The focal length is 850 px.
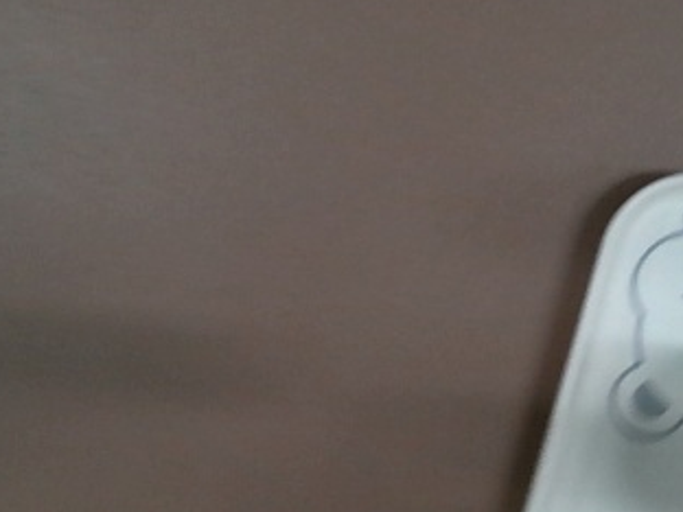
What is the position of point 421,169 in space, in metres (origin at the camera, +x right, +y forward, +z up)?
(0.030, 0.317, 0.032)

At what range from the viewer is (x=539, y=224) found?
0.317 metres

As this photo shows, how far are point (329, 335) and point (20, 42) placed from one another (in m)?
0.155

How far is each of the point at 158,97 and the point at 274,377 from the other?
11.3 cm

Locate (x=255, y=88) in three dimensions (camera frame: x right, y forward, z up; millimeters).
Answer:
(-31, 316, 61)

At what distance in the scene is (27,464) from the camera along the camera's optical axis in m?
0.336

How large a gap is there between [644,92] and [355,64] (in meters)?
0.107

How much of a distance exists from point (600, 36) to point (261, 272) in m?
0.153

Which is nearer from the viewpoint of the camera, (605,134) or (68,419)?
(605,134)

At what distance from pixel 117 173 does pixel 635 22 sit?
19.9 centimetres

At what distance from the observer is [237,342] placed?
0.327 meters

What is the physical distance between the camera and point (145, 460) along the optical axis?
33.4cm

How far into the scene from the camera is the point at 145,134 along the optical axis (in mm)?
320

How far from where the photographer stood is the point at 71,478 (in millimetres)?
336

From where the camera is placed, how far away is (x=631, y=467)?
0.323 metres

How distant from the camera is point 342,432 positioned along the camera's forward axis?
32.9 centimetres

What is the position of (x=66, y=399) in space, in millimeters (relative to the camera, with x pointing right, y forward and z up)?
(-106, 332, -56)

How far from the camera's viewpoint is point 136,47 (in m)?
0.317

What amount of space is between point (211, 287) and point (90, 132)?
0.235 ft
